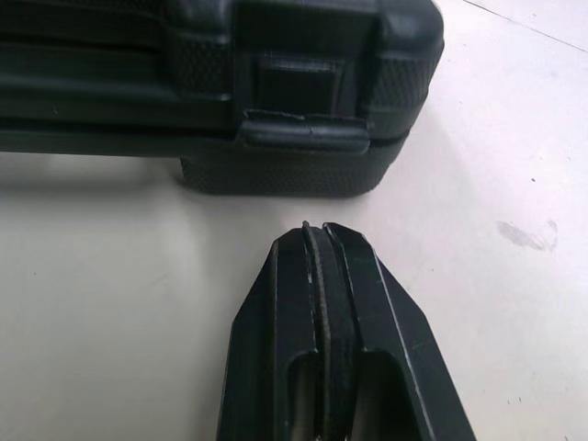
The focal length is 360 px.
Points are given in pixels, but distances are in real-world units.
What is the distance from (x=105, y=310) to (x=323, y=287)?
69 mm

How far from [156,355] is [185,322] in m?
0.011

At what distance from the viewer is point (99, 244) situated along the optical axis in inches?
4.32

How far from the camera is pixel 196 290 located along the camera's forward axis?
10.7 cm

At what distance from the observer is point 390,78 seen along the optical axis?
8.7 cm

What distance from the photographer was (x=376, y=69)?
8.5 centimetres

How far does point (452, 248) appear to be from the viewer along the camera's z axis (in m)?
0.128

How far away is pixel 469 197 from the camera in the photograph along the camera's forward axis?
145 mm

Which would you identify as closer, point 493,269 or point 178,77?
point 178,77

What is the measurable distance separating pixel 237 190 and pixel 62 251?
5.5cm

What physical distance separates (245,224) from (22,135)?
64mm

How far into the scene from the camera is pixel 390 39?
0.081 metres

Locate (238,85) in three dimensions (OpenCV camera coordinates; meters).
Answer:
(-0.013, -0.032, 0.086)

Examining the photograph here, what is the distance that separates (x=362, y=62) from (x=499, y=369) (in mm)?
94

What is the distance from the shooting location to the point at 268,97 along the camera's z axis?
8.8 cm

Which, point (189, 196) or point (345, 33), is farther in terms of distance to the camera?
point (189, 196)

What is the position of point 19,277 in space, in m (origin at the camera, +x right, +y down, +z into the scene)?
(-0.077, 0.016, 0.102)

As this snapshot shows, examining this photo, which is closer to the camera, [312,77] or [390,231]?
[312,77]

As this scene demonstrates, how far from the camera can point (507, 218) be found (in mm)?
140

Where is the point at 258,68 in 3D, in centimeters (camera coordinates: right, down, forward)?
(-0.8, -3.5, 8.3)
